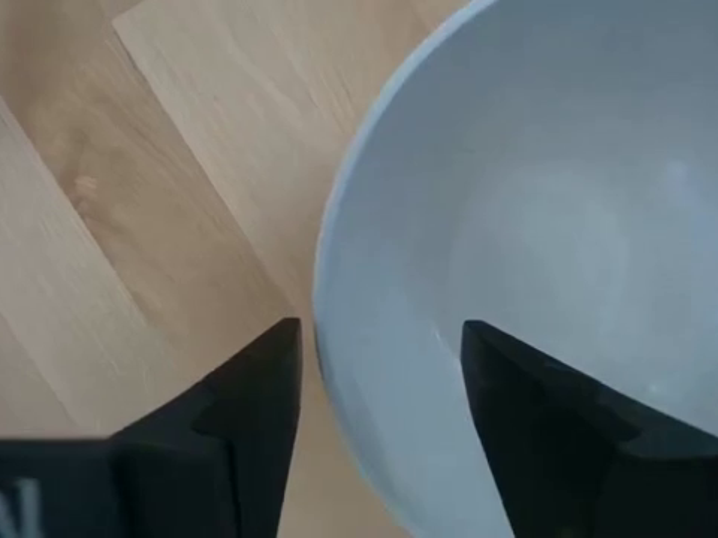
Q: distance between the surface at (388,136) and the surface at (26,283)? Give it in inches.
5.9
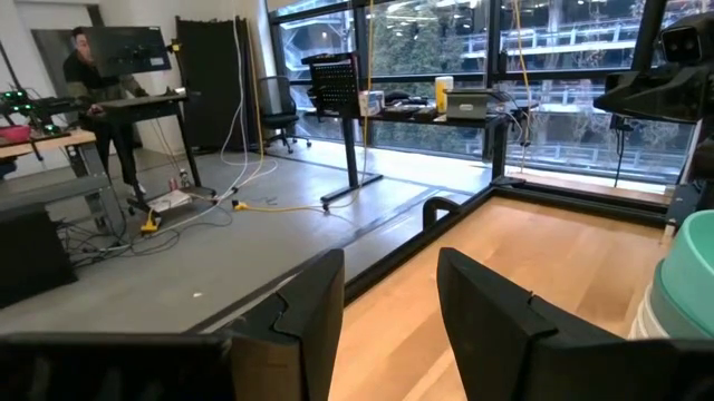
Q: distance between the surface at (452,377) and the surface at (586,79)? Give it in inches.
132.3
